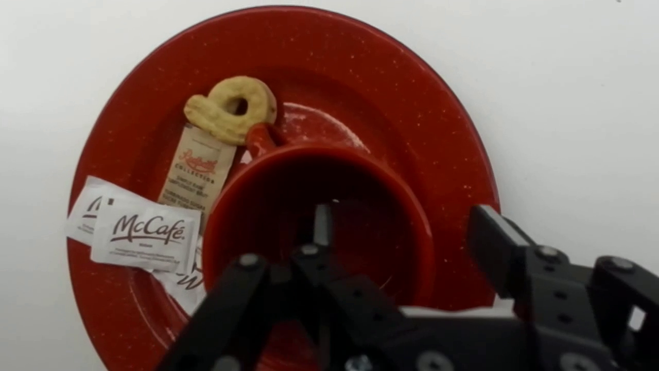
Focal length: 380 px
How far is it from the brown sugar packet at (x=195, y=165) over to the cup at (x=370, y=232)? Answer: about 11.9 cm
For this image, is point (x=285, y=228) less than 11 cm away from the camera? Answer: no
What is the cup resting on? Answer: The cup is resting on a red speckled plate.
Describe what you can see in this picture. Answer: A red cup sits on a matching speckled plate on a white surface, with white McCafé packets, a brown packet and a cookie beside it. Dark gripper parts reach in from the bottom and right of the view.
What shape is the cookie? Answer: The cookie is a loop with a hole in it and a short tail, a bit like a number 9 or 6.
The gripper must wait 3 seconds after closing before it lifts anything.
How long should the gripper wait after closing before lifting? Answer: It should wait 3 seconds.
